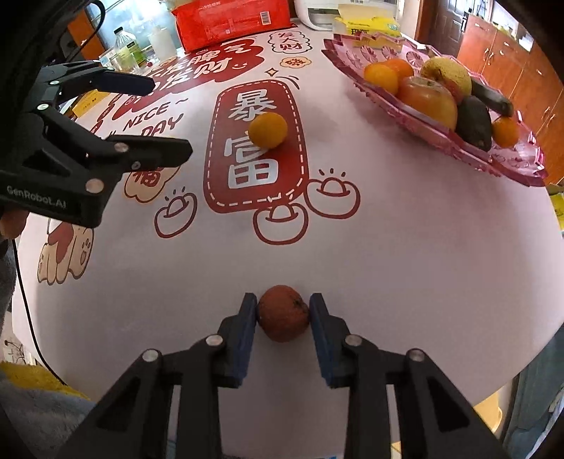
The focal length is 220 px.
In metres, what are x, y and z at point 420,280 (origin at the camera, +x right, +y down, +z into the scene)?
(0.098, 0.027, 0.129)

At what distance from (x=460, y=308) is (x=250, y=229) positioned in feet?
0.569

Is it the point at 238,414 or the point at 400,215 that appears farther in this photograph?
the point at 400,215

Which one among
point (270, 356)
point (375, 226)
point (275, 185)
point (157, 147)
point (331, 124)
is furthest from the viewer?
point (331, 124)

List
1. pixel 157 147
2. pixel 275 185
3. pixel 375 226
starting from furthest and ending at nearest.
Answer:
1. pixel 275 185
2. pixel 375 226
3. pixel 157 147

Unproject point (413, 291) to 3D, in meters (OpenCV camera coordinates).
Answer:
(0.091, 0.034, 0.127)

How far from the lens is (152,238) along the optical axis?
0.163 m

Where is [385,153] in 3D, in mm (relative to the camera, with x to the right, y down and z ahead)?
(94, -82, 170)

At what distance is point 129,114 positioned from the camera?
0.265 meters

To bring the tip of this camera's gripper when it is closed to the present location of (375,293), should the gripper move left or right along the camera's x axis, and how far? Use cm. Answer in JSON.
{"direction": "right", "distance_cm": 6.0}

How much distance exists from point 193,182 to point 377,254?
0.164 meters

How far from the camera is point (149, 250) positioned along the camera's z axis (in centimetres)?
15.9

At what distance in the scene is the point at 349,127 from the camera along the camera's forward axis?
184 mm

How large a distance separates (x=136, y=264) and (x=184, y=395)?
0.482 feet

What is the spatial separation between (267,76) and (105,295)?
333mm

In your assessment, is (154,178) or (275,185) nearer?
(275,185)

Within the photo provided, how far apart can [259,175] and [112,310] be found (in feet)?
0.594

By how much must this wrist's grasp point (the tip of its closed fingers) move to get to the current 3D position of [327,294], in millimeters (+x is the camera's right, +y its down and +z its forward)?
(28, -3, 4)

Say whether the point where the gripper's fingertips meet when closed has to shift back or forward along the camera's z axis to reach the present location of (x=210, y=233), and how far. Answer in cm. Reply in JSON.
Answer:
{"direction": "forward", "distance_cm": 2.9}

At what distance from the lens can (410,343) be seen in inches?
4.53

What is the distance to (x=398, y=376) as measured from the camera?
0.063 meters

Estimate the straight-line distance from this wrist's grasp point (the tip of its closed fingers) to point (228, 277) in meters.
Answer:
0.043

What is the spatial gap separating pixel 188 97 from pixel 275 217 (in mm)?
252

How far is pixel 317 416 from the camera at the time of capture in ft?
0.344

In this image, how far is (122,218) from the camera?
0.176 meters

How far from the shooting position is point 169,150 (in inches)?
3.83
